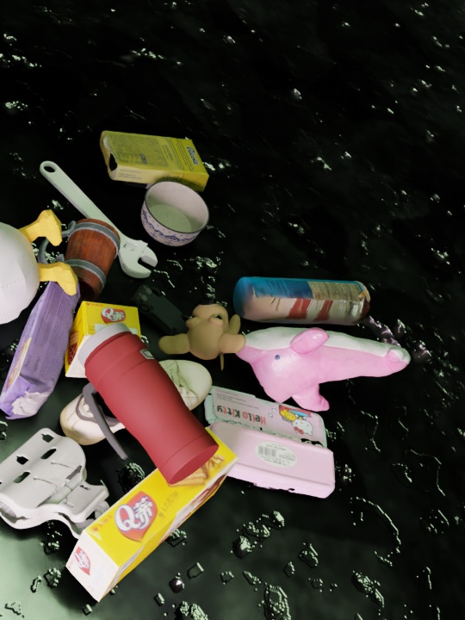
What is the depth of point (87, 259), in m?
1.16
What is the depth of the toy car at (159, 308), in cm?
122.8
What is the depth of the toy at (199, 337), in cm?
119.1
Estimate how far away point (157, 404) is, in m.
0.93
